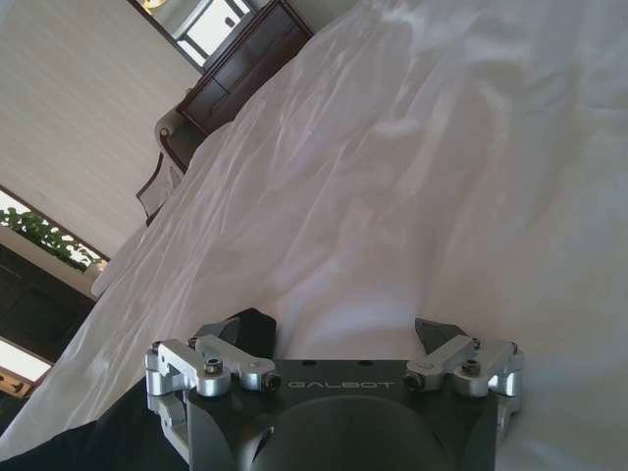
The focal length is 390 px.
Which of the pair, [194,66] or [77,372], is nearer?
[77,372]

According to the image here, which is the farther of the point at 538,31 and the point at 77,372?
the point at 77,372

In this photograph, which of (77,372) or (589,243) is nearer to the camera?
(589,243)

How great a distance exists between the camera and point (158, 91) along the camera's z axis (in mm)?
3363

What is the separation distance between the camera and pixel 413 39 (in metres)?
0.507

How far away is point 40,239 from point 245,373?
5620 millimetres

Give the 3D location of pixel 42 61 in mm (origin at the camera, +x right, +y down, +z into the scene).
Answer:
(-2248, -1506, 3214)

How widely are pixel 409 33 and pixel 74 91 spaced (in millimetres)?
3718

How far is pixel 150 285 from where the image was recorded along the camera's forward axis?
2.229ft

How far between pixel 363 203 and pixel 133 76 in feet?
11.900

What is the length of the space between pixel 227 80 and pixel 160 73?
0.816 meters

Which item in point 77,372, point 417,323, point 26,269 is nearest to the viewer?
point 417,323

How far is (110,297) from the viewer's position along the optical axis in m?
0.762

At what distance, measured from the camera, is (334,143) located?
18.34 inches

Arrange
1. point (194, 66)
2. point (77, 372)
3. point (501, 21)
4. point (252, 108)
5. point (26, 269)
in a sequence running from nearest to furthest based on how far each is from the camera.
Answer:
point (501, 21) < point (77, 372) < point (252, 108) < point (194, 66) < point (26, 269)

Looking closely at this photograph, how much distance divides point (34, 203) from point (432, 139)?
4.639 m

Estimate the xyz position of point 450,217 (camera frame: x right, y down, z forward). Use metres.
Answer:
(0.088, -0.014, 0.238)

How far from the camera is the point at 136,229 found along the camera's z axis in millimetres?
4088

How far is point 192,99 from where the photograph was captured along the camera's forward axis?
294.8cm

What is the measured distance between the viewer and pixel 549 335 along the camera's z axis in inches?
6.25

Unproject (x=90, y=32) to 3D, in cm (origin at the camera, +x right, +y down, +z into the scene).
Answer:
(-178.3, -168.9, 310.9)

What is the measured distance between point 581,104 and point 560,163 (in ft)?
0.147

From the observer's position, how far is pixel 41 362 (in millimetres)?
4021
